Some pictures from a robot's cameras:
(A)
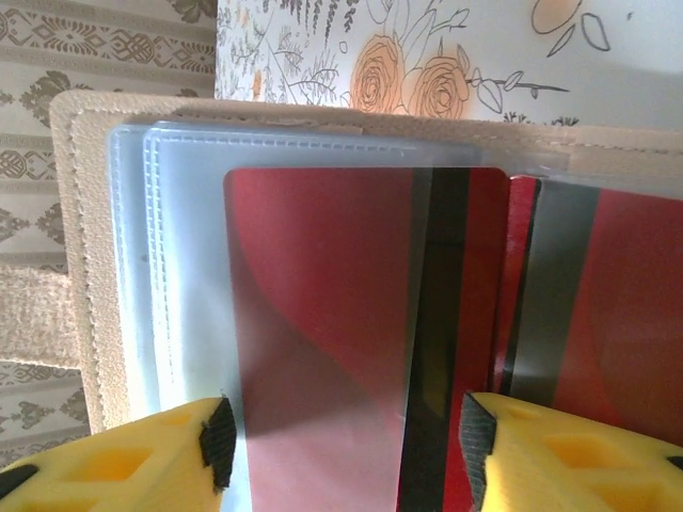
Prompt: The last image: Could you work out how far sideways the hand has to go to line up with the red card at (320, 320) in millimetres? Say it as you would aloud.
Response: Left by six millimetres.

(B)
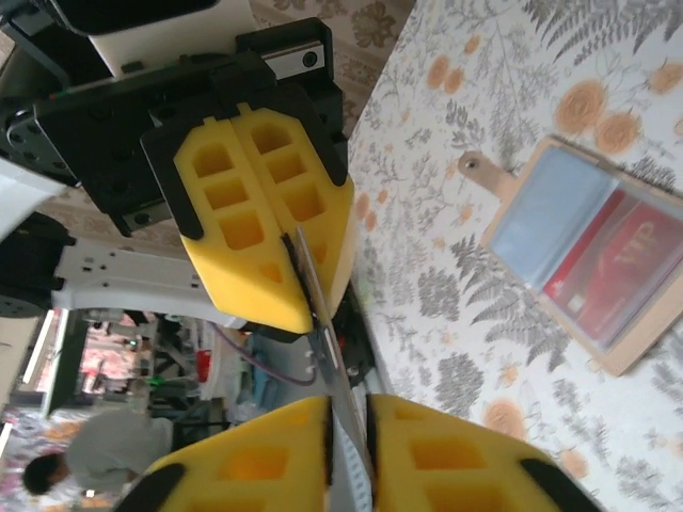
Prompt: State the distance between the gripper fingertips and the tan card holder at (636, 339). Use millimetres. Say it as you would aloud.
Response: Two hundred twenty-seven millimetres.

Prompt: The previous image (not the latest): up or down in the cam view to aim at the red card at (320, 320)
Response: Up.

